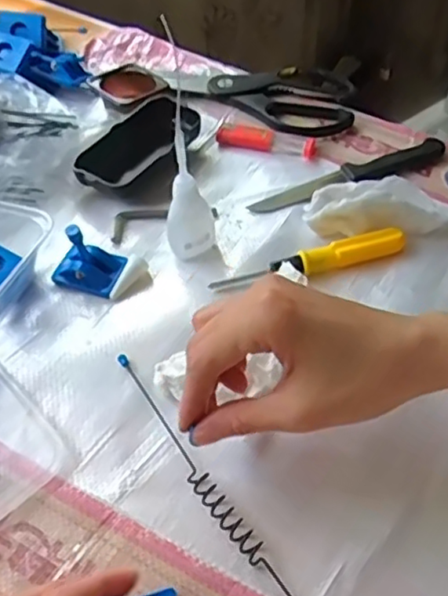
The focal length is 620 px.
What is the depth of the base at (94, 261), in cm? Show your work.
Edges: (64, 255), (122, 272)
Real span parallel to the image plane: about 4.0 cm
Apparent span = sqrt((122 - 64)^2 + (272 - 255)^2) = 60 px
Depth = focal length * real span / apparent span = 620 * 4.0 / 60 = 41.3 cm
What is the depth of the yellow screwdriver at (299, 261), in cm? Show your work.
Edges: (208, 289), (405, 237)
Real span parallel to the image plane: about 14.3 cm
Apparent span = sqrt((405 - 208)^2 + (289 - 237)^2) = 204 px
Depth = focal length * real span / apparent span = 620 * 14.3 / 204 = 43.5 cm
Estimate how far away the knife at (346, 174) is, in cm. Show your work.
Edges: (247, 209), (445, 147)
Real span parallel to the image plane: about 16.7 cm
Apparent span = sqrt((445 - 247)^2 + (209 - 147)^2) = 207 px
Depth = focal length * real span / apparent span = 620 * 16.7 / 207 = 50.0 cm
